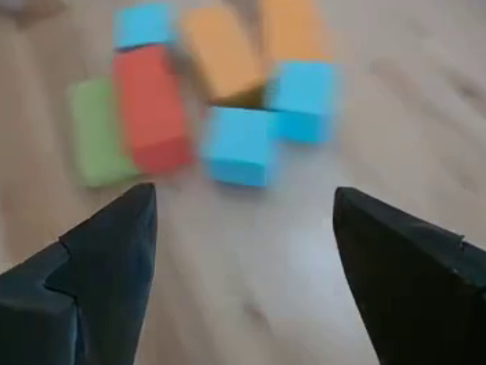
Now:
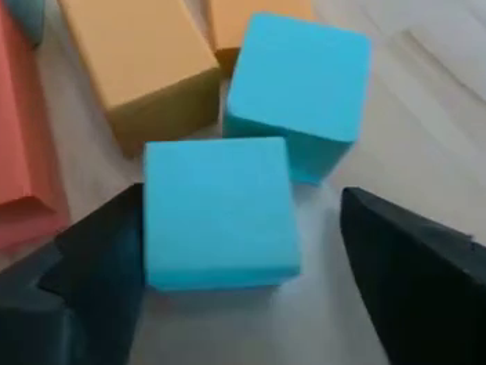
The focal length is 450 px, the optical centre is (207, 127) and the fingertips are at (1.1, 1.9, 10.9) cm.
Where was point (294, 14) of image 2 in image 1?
[308, 59]
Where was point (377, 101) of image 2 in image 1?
[355, 98]
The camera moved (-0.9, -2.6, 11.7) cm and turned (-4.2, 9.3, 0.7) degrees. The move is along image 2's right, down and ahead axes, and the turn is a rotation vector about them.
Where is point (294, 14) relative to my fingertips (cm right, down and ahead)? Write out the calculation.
Same point in image 1: (308, 59)
Lens distortion: small
With the camera's turn undone = (308, 59) rotated by (4.2, -9.3, -0.7) degrees = (233, 26)
Disparity in x = 233 - 294 = -61 px
Pixels from centre = 233 - 207 = 26 px
Depth = (focal length * move right - pixels from centre * move ahead) / disparity = (450 * (-0.9) - 26 * 11.7) / (-61) = (-405 - 304.2) / (-61) = -709.2 / (-61) = 11.6 cm
Right of the camera = (x - centre x) * depth / focal length = (294 - 207) * 11.6 / 450 = 2.2 cm
Down from the camera = (y - centre y) * depth / focal length = (14 - 127) * 11.6 / 450 = -2.9 cm
Offset = (right, down, depth) - fingertips = (2.2, -2.9, 11.6) - (1.1, 1.9, 10.9) = (1.1, -4.8, 0.7) cm
Is that point where the fingertips would close? no
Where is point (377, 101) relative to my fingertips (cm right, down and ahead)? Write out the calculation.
Same point in image 1: (355, 98)
Lens distortion: small
With the camera's turn undone = (355, 98) rotated by (4.2, -9.3, -0.7) degrees = (278, 65)
Disparity in x = 278 - 377 = -99 px
Pixels from centre = 278 - 207 = 71 px
Depth = (focal length * move right - pixels from centre * move ahead) / disparity = (450 * (-0.9) - 71 * 11.7) / (-99) = (-405 - 830.7) / (-99) = -1235.7 / (-99) = 12.5 cm
Right of the camera = (x - centre x) * depth / focal length = (377 - 207) * 12.5 / 450 = 4.7 cm
Down from the camera = (y - centre y) * depth / focal length = (101 - 127) * 12.5 / 450 = -0.7 cm
Offset = (right, down, depth) - fingertips = (4.7, -0.7, 12.5) - (1.1, 1.9, 10.9) = (3.6, -2.6, 1.6) cm
Is that point where the fingertips would close? no
